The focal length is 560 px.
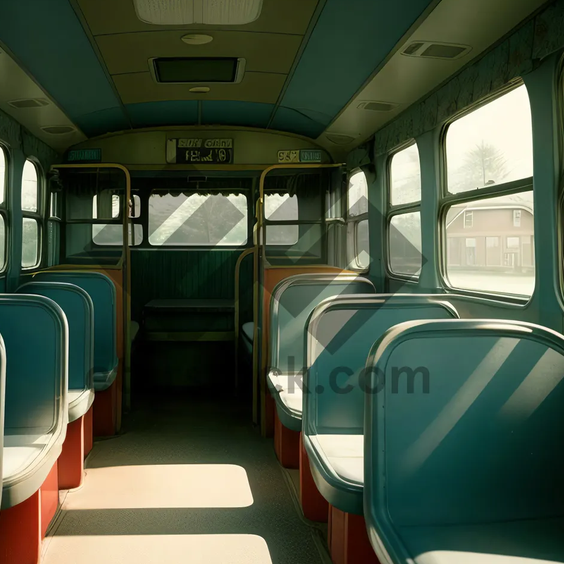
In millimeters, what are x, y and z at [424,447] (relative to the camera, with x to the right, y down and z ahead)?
(416, 485, 1673)

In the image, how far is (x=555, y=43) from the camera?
2297 millimetres

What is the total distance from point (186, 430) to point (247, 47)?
106 inches

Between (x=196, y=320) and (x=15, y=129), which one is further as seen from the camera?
(x=196, y=320)

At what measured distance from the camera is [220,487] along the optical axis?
3.12 metres

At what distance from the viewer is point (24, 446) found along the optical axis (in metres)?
2.23

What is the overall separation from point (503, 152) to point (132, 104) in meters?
2.95

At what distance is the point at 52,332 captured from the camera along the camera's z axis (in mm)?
2451

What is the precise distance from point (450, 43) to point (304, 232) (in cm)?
302

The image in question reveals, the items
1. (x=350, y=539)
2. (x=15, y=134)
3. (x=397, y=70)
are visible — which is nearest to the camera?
(x=350, y=539)

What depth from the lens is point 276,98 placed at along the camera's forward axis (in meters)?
4.33

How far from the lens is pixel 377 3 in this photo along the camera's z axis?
2505 millimetres

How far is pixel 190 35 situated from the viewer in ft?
10.1

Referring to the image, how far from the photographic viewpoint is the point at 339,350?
254 cm

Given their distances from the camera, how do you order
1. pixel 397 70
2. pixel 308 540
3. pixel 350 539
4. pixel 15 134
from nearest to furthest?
1. pixel 350 539
2. pixel 308 540
3. pixel 397 70
4. pixel 15 134

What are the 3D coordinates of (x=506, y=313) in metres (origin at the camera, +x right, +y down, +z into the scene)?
(1.06, 0.15, 2.70)

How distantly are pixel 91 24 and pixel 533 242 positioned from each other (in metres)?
2.40

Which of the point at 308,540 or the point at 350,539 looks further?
the point at 308,540

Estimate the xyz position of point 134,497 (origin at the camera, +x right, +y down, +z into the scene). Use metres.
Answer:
(-0.79, 1.15, 2.97)

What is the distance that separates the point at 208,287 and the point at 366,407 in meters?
4.19

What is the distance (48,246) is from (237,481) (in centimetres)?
303

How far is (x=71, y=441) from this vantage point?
302 centimetres

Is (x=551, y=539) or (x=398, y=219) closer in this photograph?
(x=551, y=539)
